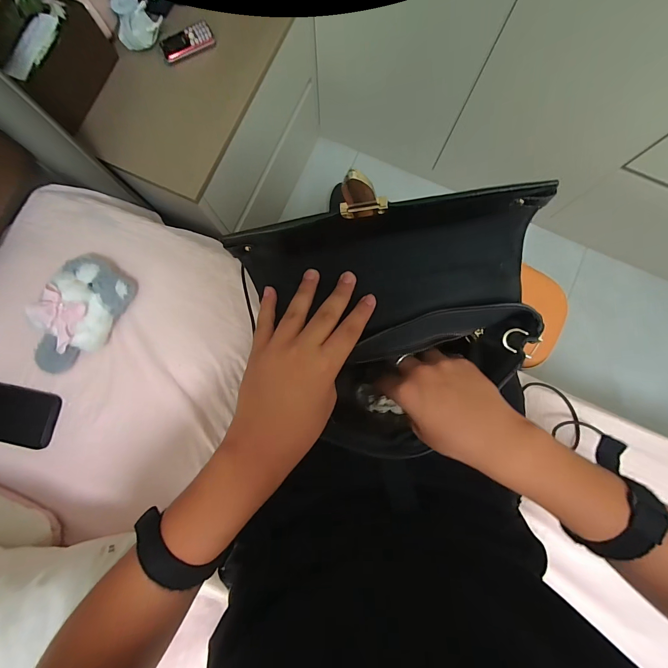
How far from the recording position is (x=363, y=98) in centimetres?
96.9

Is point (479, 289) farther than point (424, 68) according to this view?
No

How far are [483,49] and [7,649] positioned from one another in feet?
4.140

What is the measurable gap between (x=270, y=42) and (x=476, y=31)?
0.478m

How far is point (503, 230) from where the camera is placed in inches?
10.52

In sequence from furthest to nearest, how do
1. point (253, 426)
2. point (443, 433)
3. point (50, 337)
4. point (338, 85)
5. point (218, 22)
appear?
1. point (338, 85)
2. point (218, 22)
3. point (50, 337)
4. point (443, 433)
5. point (253, 426)

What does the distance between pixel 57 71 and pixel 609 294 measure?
4.767 feet

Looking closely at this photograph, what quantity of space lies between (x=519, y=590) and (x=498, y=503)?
8.2 centimetres

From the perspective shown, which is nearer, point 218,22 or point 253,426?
point 253,426

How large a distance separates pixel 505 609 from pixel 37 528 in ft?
1.940

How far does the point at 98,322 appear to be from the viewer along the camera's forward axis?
1.587ft

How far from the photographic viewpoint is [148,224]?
54.9 cm

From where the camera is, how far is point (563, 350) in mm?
1135

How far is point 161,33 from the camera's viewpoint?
2.038ft

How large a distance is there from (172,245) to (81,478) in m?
0.373

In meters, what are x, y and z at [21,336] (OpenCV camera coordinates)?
(-0.487, 0.004, 0.520)

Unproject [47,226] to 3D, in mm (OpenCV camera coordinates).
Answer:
(-458, -172, 531)

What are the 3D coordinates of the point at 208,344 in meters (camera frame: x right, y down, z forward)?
(-0.199, 0.017, 0.528)

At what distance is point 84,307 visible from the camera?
1.537 ft

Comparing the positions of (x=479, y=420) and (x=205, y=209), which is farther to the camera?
(x=205, y=209)

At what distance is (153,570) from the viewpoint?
0.801 feet

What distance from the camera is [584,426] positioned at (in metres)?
0.512

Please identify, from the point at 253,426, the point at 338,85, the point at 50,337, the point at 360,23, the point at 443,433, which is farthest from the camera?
the point at 338,85
